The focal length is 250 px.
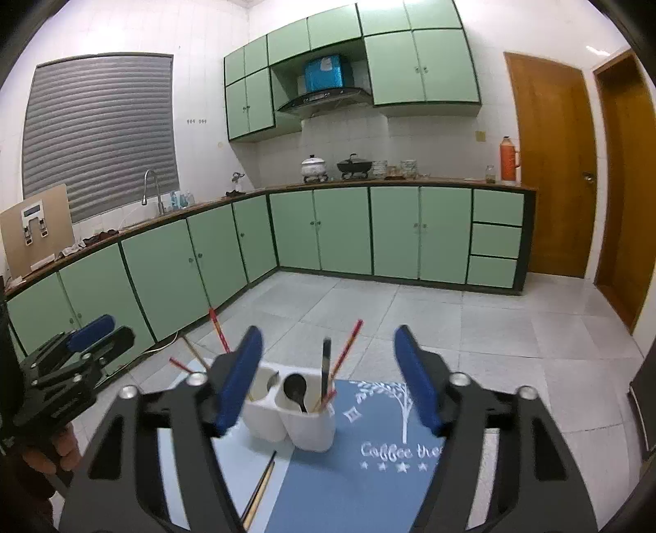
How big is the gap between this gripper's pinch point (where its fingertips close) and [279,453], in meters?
0.325

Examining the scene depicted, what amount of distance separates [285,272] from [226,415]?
2.362 m

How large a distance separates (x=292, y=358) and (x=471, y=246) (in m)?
1.366

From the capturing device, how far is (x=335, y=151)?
226.9 cm

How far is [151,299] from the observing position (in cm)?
127.2

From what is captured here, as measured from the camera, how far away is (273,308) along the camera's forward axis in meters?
1.782

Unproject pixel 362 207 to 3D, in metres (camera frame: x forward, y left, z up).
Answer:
(1.817, -0.247, 0.449)

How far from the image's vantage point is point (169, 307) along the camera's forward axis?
4.549 ft

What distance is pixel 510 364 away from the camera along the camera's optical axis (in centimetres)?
96.0

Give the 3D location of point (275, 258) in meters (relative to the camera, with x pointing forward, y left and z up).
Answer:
(2.371, 0.511, 0.091)

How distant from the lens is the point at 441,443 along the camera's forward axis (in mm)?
295

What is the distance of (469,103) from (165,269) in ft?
7.485

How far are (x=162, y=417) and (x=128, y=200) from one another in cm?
212.8

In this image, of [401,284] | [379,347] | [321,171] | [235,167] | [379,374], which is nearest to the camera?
[379,374]

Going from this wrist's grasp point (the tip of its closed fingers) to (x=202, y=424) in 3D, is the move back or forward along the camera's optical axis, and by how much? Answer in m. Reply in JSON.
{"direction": "back", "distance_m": 0.067}

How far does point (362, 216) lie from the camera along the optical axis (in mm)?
1845

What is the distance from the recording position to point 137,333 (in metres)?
1.185

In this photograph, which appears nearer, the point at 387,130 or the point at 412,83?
the point at 412,83

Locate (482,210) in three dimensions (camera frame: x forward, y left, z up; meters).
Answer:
(1.409, -1.017, 0.385)

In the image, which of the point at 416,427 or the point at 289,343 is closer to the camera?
the point at 416,427

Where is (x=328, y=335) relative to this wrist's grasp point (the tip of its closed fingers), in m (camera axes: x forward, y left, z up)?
(1.294, 0.005, -0.352)

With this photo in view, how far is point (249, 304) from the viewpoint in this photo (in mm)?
1863

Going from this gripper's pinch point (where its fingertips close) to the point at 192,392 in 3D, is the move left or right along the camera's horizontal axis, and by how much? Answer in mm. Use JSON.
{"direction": "left", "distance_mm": 49}

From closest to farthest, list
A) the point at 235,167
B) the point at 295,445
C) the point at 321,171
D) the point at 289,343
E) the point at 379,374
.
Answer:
the point at 295,445 < the point at 379,374 < the point at 289,343 < the point at 321,171 < the point at 235,167

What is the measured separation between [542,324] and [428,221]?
1075 mm

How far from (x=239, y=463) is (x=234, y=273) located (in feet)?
5.678

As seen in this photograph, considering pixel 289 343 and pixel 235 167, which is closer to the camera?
pixel 289 343
